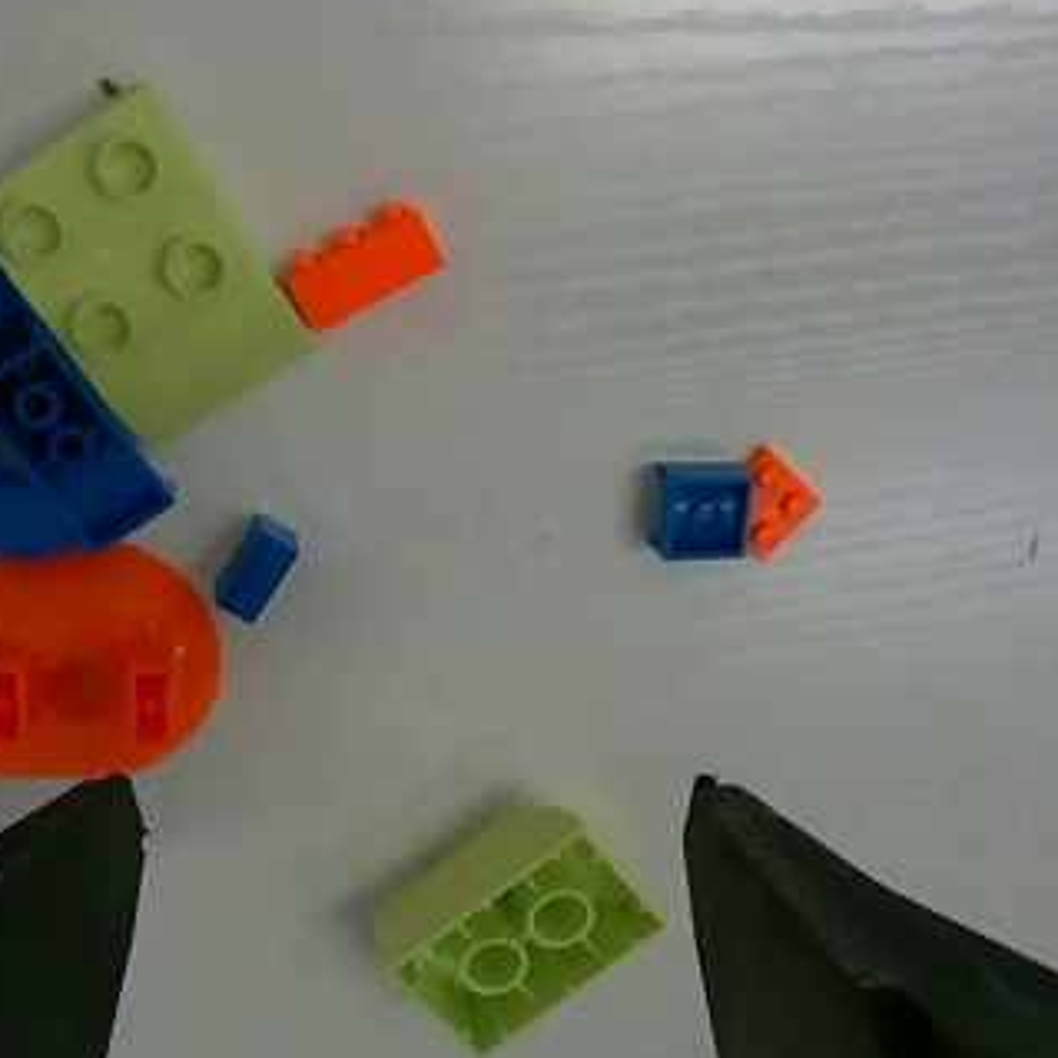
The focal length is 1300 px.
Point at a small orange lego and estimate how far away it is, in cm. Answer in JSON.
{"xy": [376, 257], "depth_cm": 20.5}
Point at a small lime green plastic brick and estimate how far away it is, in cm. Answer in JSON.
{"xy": [525, 913], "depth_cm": 24.6}
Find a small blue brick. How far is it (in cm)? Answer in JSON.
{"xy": [266, 548], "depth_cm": 22.0}
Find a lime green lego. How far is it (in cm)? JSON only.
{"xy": [111, 230], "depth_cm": 18.4}
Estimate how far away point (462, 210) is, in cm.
21.0
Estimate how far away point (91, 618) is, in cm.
21.8
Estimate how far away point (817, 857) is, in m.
0.11
